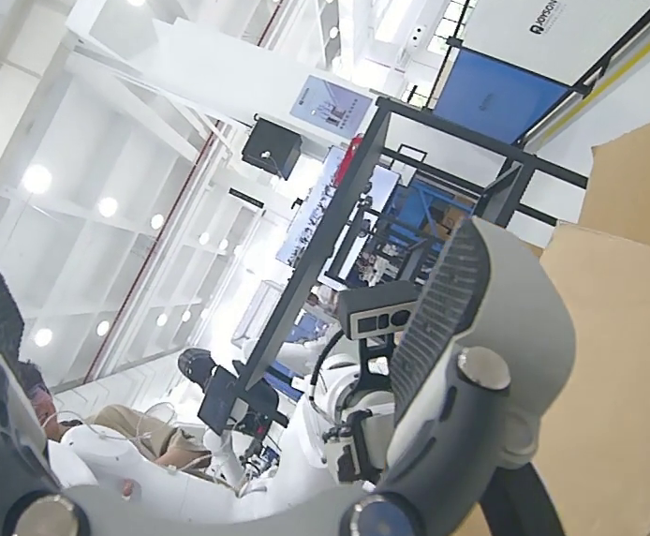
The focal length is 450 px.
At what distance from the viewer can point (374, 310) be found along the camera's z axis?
0.400 meters

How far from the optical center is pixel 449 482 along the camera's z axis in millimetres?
71

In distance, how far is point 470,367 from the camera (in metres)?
0.078

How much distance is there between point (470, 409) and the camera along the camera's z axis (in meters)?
0.076

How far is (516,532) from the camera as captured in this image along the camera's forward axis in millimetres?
85

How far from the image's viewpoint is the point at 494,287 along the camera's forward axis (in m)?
0.087

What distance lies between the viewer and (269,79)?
13.966 ft

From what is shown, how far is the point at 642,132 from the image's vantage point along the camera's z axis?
419 mm
